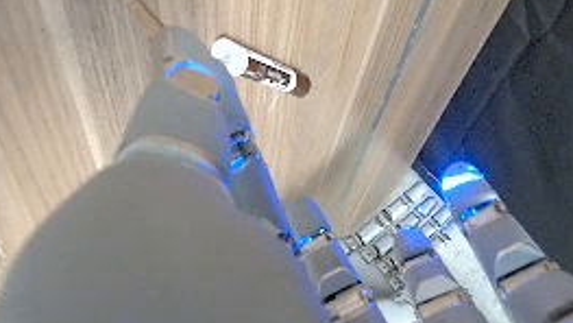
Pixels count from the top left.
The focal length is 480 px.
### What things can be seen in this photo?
A pale robot hand with blue lights, a white and brown tube, a wood-grain surface, a white keyboard-like object and dark fabric.

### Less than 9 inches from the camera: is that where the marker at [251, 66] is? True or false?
false

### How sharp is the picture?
Somewhat blurry and grainy

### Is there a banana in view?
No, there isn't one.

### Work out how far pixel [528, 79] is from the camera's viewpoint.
30.4 inches

